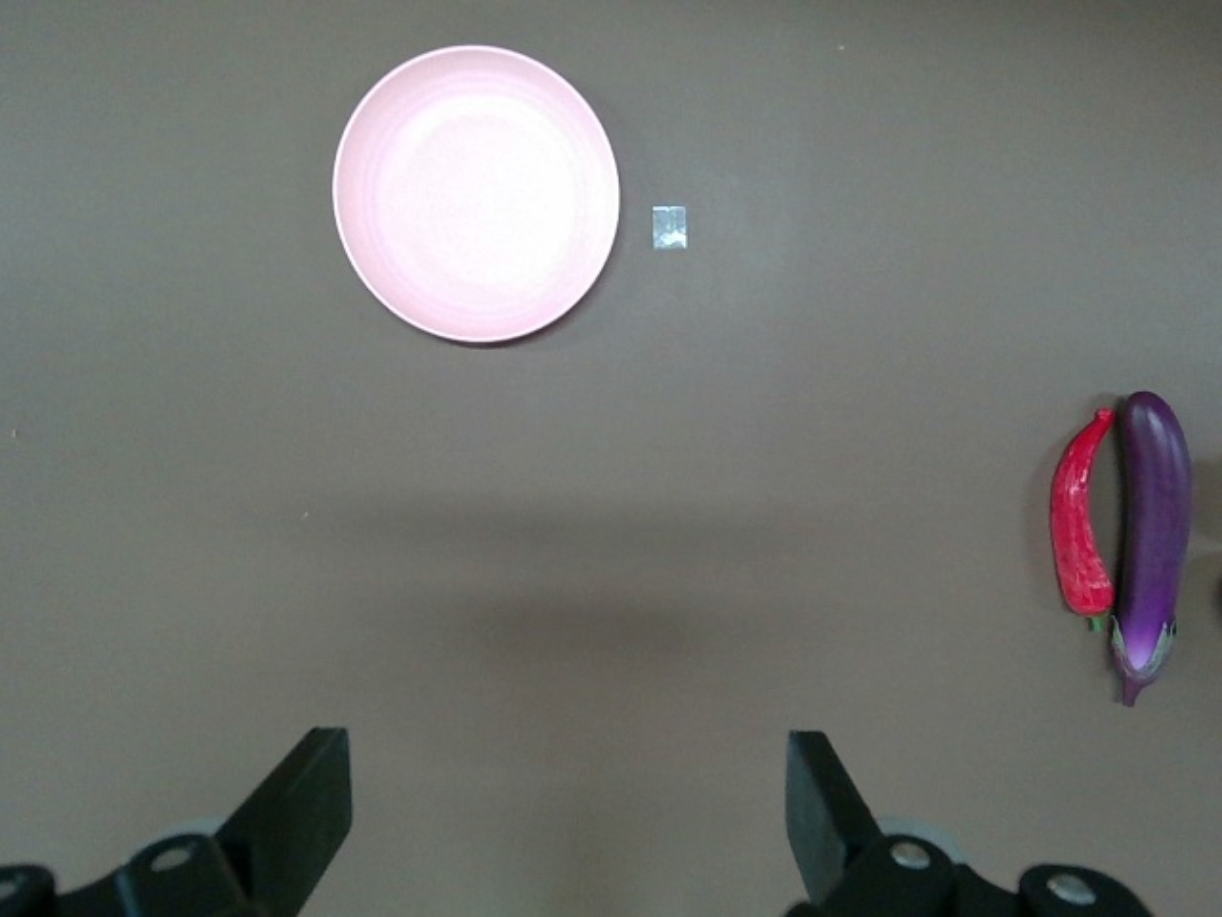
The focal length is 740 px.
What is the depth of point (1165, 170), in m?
0.539
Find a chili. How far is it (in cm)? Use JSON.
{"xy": [1081, 539], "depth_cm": 56.3}
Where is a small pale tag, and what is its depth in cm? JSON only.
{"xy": [671, 228], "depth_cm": 53.9}
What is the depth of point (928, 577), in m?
0.582
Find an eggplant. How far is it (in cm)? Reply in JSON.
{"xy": [1152, 539], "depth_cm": 55.4}
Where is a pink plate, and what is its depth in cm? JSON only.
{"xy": [478, 193], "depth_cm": 52.9}
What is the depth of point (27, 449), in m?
0.554
